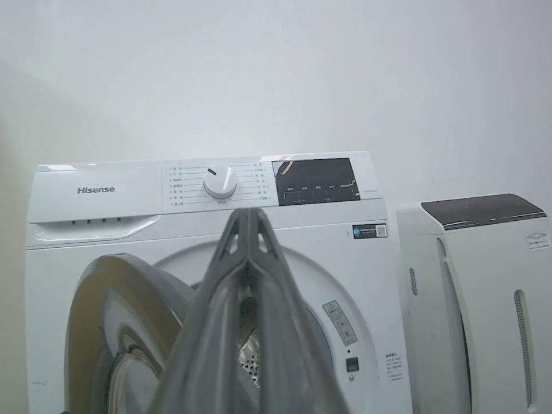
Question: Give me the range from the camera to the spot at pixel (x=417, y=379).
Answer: 903 mm

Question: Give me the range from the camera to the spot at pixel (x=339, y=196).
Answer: 523 mm

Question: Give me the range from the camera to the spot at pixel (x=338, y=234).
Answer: 504 mm

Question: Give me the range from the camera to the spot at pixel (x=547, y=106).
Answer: 1090 mm

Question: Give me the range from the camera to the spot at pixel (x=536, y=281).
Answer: 773 mm

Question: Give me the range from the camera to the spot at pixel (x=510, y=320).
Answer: 753 mm

